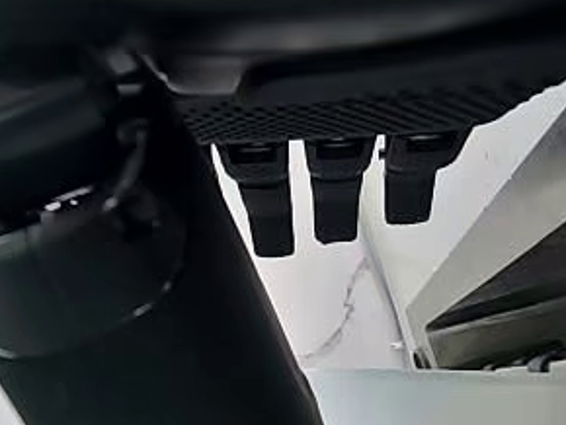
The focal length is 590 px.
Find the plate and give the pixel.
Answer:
[496,420]

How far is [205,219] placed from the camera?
6.4 cm

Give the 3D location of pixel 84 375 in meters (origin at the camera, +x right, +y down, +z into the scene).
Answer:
(-0.021, 0.017, 0.060)

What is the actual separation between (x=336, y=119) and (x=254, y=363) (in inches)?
1.28

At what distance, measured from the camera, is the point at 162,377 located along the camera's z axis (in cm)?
6.2

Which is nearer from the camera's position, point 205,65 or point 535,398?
point 205,65

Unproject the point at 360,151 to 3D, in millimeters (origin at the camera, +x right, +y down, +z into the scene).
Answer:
(17, -13, 135)

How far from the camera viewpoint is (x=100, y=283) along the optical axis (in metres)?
0.057

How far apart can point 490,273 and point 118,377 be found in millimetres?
182

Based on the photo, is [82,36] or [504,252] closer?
[82,36]

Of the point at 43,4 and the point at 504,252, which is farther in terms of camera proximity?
the point at 504,252

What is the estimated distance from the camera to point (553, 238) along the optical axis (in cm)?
16.4

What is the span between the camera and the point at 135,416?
6.2cm

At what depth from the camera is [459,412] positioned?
160mm

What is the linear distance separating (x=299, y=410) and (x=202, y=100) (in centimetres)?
3.9

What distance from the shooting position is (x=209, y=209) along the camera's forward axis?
0.066 meters

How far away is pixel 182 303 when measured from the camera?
61mm

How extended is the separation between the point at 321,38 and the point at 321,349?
50.8 cm
